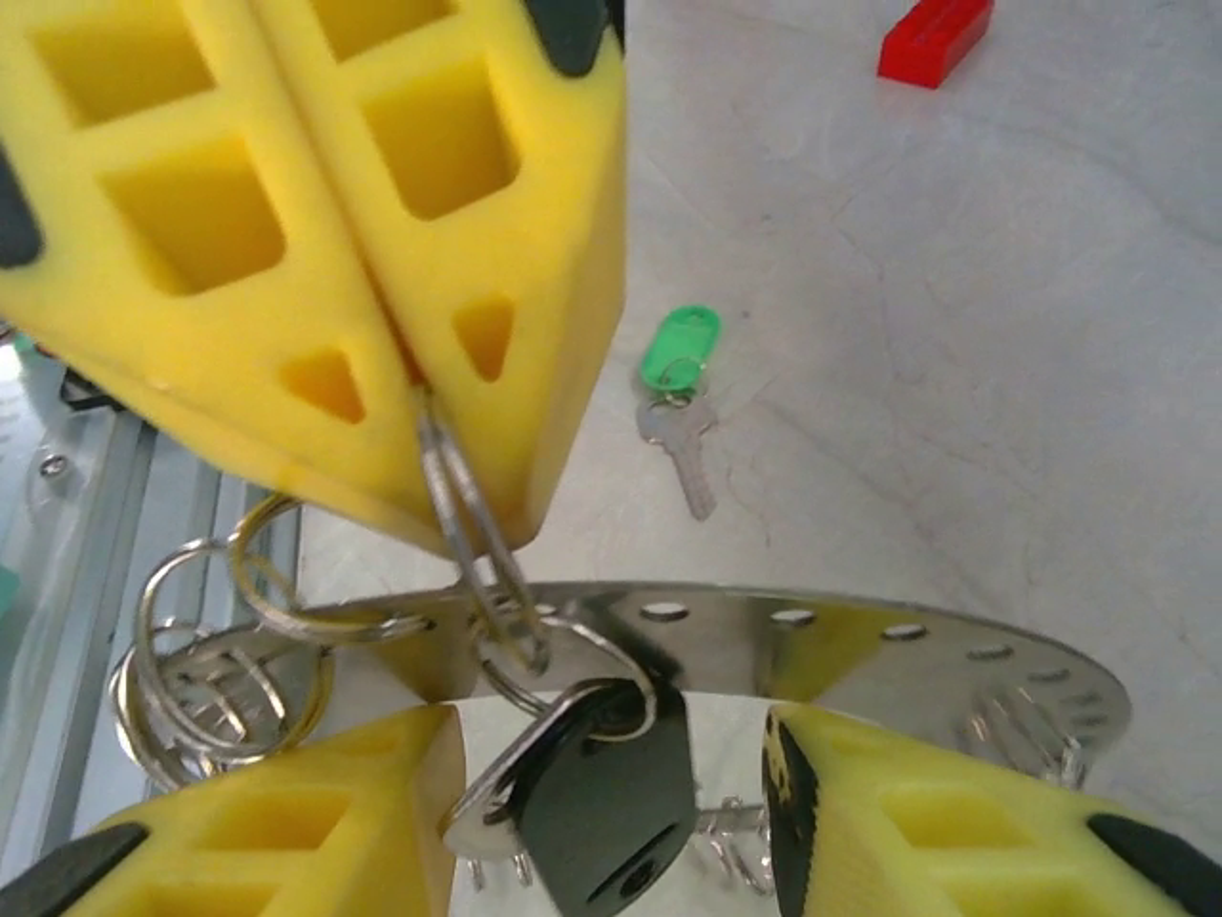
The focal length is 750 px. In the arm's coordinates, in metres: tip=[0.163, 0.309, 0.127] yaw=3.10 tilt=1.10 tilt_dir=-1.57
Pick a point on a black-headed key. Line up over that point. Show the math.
Black-headed key: at (610, 789)
Where the gripper would land: (614, 744)
Gap right in the image ≈ -0.001 m
Gap up in the image ≈ -0.004 m
Image right, in the arm's axes = (cos(yaw), sin(yaw)) = (cos(3.10), sin(3.10)) = (-0.999, 0.042)
Image up, in the arm's axes = (-sin(yaw), cos(yaw)) = (-0.042, -0.999)
Move = gap right · image right + gap up · image up = -0.001 · (-0.999, 0.042) + (-0.004) · (-0.042, -0.999) = (0.001, 0.004) m
Target = tip + move = (0.163, 0.309) + (0.001, 0.004) = (0.164, 0.313) m
Distance to move = √(0.001² + 0.004²) = 0.004 m
Lined up to begin with (within 0.02 m)? 0.004 < 0.02, so yes
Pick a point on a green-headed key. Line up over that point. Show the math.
Green-headed key: at (678, 373)
Where the gripper would land: (614, 744)
Gap right in the image ≈ 0.016 m
Gap up in the image ≈ 0.161 m
Image right, in the arm's axes = (cos(yaw), sin(yaw)) = (cos(3.10), sin(3.10)) = (-0.999, 0.042)
Image up, in the arm's axes = (-sin(yaw), cos(yaw)) = (-0.042, -0.999)
Move = gap right · image right + gap up · image up = 0.016 · (-0.999, 0.042) + 0.161 · (-0.042, -0.999) = (-0.023, -0.160) m
Target = tip + move = (0.163, 0.309) + (-0.023, -0.160) = (0.140, 0.149) m
Distance to move = √((-0.023)² + (-0.160)²) = 0.162 m
Lined up to begin with (within 0.02 m)? 0.162 ≥ 0.02, so no
